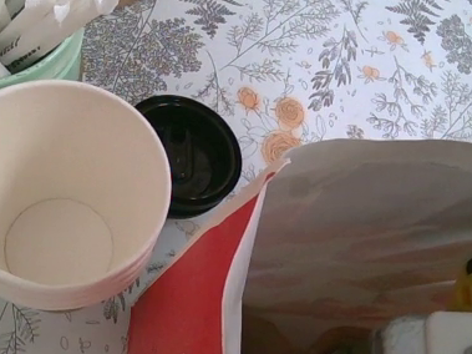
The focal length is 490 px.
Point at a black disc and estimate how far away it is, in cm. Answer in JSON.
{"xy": [201, 153], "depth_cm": 37.0}
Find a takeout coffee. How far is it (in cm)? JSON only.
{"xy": [55, 205], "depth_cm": 29.0}
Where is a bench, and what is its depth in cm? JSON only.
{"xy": [410, 43], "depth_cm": 49.6}
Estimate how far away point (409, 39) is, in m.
0.497
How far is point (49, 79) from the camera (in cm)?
21.1
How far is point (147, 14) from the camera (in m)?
0.414
